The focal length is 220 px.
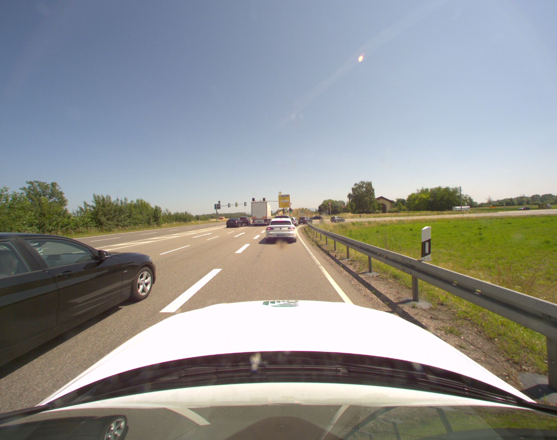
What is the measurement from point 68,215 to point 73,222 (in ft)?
2.71

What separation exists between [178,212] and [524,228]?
6036 centimetres

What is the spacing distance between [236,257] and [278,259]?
164 centimetres

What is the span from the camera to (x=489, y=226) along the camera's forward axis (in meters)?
36.4

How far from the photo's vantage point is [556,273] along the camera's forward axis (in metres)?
11.6

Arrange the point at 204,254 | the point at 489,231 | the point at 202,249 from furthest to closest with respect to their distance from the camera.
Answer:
1. the point at 489,231
2. the point at 202,249
3. the point at 204,254

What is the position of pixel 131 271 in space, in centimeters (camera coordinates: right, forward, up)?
(-265, 400, -92)

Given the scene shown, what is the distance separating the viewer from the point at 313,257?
8.19 metres

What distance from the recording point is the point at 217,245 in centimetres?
1229

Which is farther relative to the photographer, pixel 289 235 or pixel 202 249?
pixel 289 235

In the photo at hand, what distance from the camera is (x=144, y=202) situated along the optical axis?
36.9 metres

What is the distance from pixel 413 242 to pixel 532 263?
9616 mm

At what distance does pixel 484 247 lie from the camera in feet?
63.6

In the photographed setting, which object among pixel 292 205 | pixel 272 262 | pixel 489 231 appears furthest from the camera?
pixel 292 205

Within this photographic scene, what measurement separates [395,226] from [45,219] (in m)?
52.5

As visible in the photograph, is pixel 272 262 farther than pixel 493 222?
No

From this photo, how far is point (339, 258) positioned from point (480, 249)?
17.8 meters

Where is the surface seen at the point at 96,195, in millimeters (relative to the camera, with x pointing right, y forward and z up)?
(-23002, 27848, 3095)

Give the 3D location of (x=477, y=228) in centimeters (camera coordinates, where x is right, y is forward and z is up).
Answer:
(3074, 3451, -121)

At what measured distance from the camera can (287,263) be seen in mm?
7256

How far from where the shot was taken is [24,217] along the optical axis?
1971 centimetres

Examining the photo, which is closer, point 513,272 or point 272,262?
point 272,262

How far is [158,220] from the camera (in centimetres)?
3832
